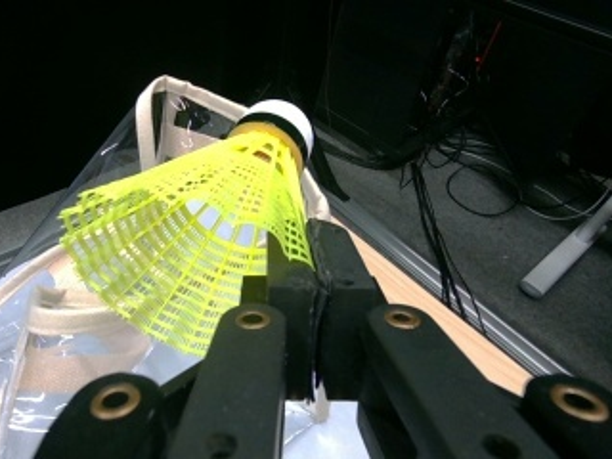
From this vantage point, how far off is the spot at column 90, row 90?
105.8 cm.
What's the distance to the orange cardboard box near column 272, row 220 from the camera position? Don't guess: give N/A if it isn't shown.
N/A
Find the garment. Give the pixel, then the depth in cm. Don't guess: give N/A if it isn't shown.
N/A
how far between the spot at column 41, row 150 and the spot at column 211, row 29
60.9 cm.
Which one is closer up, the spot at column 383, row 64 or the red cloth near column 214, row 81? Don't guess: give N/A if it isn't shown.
N/A
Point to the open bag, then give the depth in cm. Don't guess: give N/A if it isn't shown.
column 8, row 383, 21.9 cm
